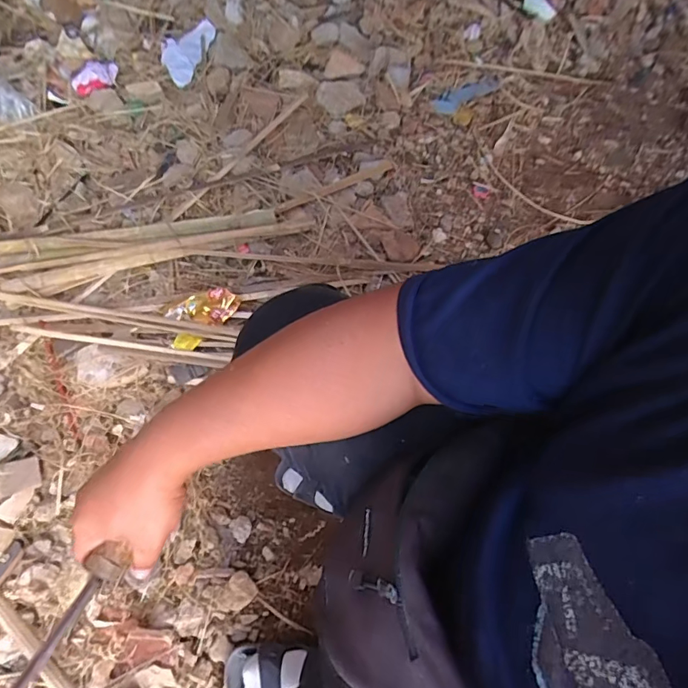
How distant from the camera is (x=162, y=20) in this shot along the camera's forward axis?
1156 mm

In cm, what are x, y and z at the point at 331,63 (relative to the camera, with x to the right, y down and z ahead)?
(-2.8, -64.2, 108.0)

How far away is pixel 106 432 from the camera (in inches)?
31.70

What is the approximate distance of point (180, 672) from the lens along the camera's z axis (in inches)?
26.66

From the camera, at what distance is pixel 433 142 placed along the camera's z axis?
3.407ft

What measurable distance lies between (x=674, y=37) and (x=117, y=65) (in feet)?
4.434

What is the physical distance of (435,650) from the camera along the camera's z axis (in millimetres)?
253

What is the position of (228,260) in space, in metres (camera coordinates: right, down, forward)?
(-0.225, -0.162, 0.919)

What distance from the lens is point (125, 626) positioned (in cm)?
67.9

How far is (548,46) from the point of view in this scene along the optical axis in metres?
1.160

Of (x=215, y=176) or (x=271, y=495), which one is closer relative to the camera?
(x=271, y=495)

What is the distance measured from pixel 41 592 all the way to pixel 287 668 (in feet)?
1.229

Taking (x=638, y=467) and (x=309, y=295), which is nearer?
(x=638, y=467)

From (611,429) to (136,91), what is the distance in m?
1.165

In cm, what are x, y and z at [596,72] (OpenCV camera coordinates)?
(61.7, -66.4, 115.2)

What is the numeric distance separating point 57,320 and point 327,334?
2.319 feet

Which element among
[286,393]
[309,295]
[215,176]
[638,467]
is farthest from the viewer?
[215,176]

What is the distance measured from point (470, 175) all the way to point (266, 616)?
93.1 centimetres

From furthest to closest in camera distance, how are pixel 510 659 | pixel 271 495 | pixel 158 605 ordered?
pixel 271 495 > pixel 158 605 > pixel 510 659

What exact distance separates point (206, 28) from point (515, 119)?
77.3 centimetres

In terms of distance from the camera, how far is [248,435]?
0.361 metres

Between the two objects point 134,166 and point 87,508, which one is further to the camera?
point 134,166

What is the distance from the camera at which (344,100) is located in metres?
1.018
